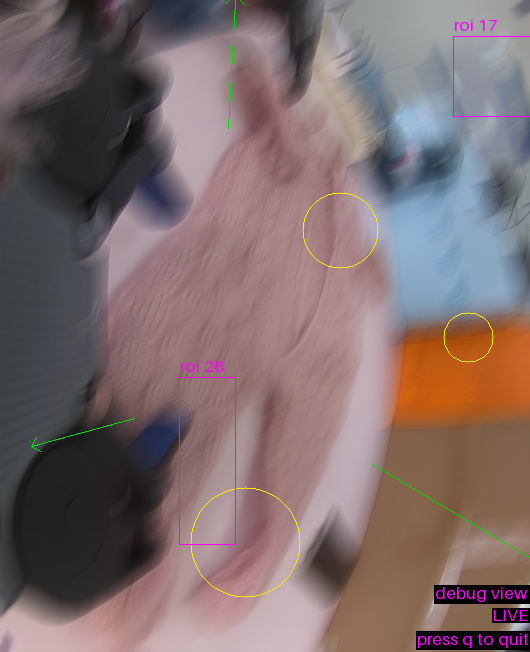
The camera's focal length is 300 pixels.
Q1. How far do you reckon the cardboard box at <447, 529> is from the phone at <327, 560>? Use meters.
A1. Approximately 0.187 m.

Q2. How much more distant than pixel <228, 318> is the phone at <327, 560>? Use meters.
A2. Approximately 0.074 m.

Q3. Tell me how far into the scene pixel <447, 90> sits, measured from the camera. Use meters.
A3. Approximately 1.588 m.

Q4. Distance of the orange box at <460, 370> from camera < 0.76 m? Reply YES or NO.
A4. YES.

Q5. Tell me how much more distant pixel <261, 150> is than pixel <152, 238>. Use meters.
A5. Approximately 0.091 m.

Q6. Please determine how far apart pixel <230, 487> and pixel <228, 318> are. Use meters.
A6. Approximately 0.116 m.

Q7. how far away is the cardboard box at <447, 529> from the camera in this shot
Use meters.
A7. Approximately 0.286 m.

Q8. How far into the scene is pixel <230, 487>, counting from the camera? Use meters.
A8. Approximately 0.185 m.

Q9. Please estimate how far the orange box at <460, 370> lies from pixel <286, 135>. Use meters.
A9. Approximately 0.486 m.

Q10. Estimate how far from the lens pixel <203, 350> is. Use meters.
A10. Approximately 0.173 m.

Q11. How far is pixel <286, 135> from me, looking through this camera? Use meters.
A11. Approximately 0.267 m.

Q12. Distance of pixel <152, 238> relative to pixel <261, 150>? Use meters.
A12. Approximately 0.157 m.

